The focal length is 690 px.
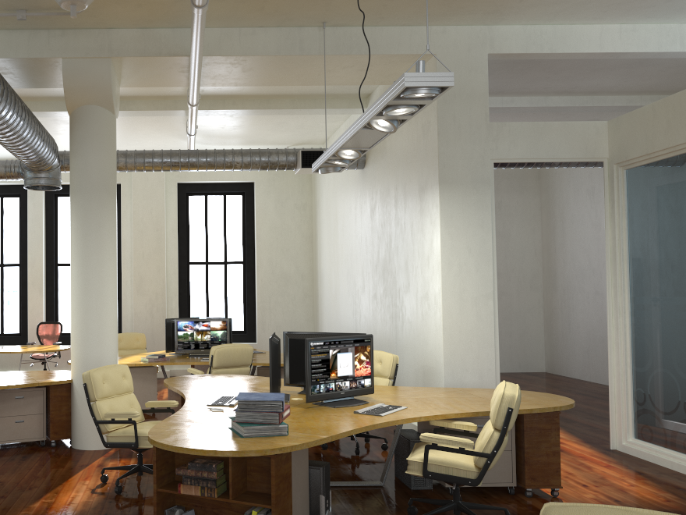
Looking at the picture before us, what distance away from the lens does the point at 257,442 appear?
4.21m

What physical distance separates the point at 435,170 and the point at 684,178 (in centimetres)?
215

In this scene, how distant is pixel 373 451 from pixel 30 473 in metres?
3.48

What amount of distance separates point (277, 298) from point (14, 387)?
789cm

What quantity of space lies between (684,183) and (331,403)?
3863 millimetres

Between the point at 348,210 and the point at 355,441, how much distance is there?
14.7 feet

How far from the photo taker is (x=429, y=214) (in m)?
7.91

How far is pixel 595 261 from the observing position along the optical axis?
13649 mm

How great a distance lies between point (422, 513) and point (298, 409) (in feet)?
3.85

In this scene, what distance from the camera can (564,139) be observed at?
7.96m

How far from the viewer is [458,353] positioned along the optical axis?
24.9 ft

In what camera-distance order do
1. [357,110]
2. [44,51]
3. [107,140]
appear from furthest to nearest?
[357,110] > [107,140] > [44,51]

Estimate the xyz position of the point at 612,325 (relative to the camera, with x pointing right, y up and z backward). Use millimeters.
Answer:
(2716, -716, -7981)

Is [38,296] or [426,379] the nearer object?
[426,379]

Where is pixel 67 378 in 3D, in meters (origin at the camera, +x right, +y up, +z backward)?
(-2.95, -1.32, -7.08)

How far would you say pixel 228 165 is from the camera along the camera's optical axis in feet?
32.7

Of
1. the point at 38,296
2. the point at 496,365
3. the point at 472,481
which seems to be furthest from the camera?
the point at 38,296

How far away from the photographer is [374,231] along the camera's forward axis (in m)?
9.97

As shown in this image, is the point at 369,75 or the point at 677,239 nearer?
the point at 677,239

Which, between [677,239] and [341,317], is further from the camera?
[341,317]

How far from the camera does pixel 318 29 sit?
24.4 ft

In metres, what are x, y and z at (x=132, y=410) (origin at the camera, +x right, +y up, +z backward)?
(-1.85, -1.37, -5.93)

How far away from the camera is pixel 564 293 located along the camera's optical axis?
14596 mm
